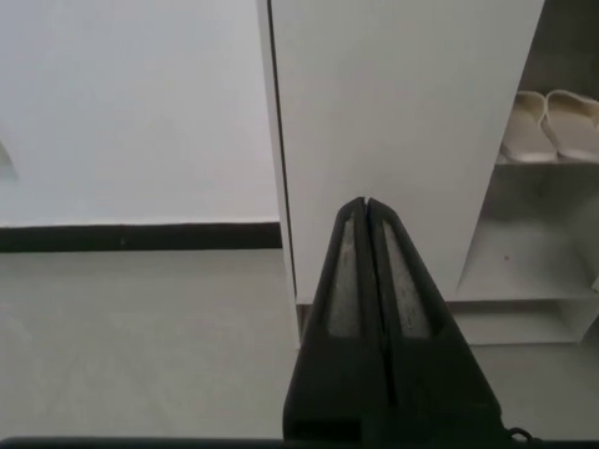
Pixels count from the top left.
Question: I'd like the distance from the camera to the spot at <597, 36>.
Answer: ~24.9 in.

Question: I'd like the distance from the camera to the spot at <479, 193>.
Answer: ~19.6 in.

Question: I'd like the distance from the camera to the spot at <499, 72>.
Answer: ~15.7 in.

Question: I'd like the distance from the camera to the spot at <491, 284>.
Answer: ~26.0 in.

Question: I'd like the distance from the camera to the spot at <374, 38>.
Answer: ~14.9 in.

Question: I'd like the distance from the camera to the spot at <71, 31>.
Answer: ~26.6 in.

